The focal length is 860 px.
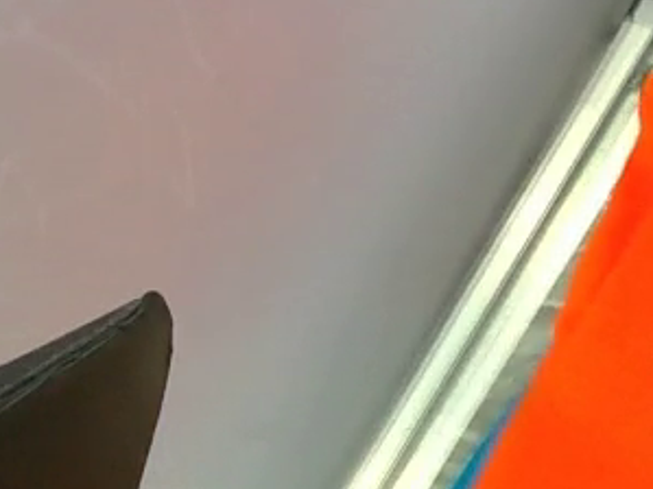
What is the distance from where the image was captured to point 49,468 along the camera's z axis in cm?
11.2

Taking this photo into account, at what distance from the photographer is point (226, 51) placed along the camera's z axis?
0.226 m

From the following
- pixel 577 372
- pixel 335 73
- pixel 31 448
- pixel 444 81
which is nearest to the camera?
pixel 31 448

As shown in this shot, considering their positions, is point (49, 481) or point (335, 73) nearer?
point (49, 481)

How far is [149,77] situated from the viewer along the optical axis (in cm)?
21.7

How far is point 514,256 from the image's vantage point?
30.2cm

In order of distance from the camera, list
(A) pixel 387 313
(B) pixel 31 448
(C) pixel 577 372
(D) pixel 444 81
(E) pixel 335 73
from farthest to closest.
(A) pixel 387 313 > (D) pixel 444 81 > (E) pixel 335 73 > (C) pixel 577 372 > (B) pixel 31 448

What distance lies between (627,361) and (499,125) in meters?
0.117

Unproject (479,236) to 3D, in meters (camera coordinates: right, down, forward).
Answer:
(0.060, -0.003, 0.330)

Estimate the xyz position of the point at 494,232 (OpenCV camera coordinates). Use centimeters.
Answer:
(6.3, -0.5, 31.4)

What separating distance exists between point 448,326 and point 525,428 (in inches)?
3.16

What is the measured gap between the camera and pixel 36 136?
0.678 feet

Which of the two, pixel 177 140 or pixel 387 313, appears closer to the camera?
pixel 177 140

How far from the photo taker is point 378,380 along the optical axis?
1.065 feet

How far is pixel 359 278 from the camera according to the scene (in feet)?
0.989

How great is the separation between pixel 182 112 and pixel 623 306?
128mm

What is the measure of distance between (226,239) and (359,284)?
6.4 centimetres

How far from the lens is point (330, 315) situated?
0.989 feet

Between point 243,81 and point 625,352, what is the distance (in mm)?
126

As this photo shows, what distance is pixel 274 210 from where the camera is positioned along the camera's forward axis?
0.263 metres

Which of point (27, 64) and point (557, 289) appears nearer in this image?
point (27, 64)

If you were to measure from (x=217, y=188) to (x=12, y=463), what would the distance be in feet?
0.488

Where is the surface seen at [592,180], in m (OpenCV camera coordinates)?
(0.093, -0.023, 0.291)
